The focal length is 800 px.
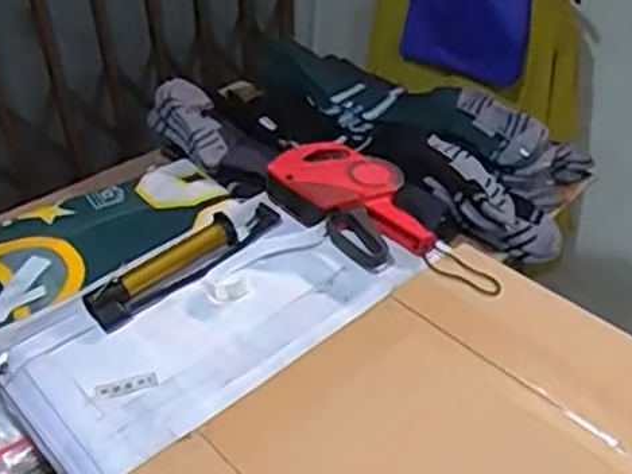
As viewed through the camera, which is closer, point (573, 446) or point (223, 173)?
point (573, 446)

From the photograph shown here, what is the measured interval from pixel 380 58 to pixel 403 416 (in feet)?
3.892

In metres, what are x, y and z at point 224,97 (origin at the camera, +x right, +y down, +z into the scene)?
(-0.162, -0.247, 1.411)

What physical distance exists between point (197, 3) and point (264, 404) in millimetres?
1839

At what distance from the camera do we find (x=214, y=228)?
92.6cm

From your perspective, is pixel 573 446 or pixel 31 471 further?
pixel 31 471

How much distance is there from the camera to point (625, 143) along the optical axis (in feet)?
6.033

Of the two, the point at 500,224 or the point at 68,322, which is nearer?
the point at 68,322

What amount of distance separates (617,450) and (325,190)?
0.449 metres

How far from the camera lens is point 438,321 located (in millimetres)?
833

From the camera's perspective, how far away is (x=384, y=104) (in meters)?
1.360

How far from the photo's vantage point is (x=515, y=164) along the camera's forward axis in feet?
3.772

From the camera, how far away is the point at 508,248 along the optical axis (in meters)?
1.096

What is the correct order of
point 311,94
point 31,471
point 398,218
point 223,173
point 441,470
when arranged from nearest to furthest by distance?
point 441,470
point 31,471
point 398,218
point 223,173
point 311,94

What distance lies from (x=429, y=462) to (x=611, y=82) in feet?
4.477

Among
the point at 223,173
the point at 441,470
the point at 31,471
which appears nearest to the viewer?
the point at 441,470

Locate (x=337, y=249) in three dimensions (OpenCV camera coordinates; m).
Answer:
(0.025, 0.015, 0.942)

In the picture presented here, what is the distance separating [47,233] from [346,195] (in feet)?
1.413

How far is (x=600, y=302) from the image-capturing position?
2.001 m

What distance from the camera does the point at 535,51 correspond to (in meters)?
1.612

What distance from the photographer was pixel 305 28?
2335 millimetres

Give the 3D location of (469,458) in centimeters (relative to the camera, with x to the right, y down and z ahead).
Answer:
(13.1, 18.9, 68.2)

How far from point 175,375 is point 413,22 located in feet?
3.665
